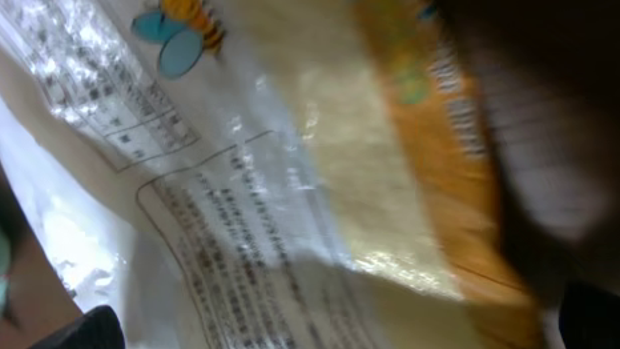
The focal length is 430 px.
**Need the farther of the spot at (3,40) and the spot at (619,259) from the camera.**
The spot at (3,40)

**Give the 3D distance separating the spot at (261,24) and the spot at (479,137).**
Approximately 5.6 cm

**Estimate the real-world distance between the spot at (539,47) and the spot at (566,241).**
Approximately 4.4 cm

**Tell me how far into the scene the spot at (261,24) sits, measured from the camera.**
Approximately 10.1 cm

